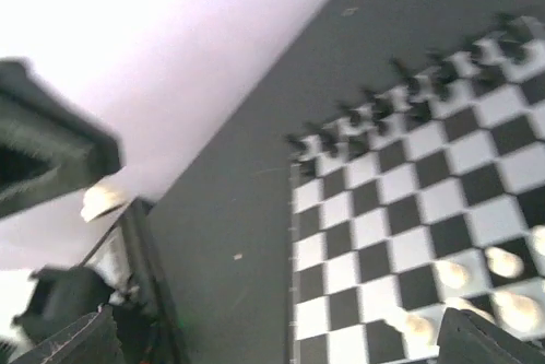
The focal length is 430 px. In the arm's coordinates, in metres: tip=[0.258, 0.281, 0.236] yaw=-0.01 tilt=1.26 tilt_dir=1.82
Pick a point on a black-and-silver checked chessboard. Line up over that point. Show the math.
Black-and-silver checked chessboard: pixel (517, 155)
Where the gripper would land: below the picture
Gap right in the picture ≈ 0.056 m
Gap up in the picture ≈ 0.182 m
Picture right, in the arm's axes = (cos(yaw), sin(yaw)) = (cos(-0.01), sin(-0.01)) = (1.000, -0.010)
Picture up, in the arm's axes = (-sin(yaw), cos(yaw)) = (0.010, 1.000)
Move = gap right · picture right + gap up · picture up = 0.056 · (1.000, -0.010) + 0.182 · (0.010, 1.000) = (0.058, 0.181) m
Target = tip + move = (0.258, 0.281) + (0.058, 0.181) = (0.316, 0.462) m
Distance to move = √(0.058² + 0.181²) = 0.190 m
Lined up before moving (within 0.02 m)? 0.190 ≥ 0.02, so no
